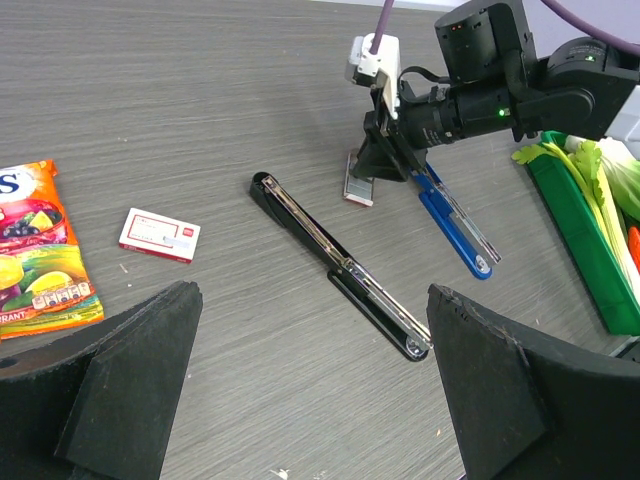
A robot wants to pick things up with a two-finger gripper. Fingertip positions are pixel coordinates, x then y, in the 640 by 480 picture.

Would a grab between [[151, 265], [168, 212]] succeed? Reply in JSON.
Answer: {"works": true}

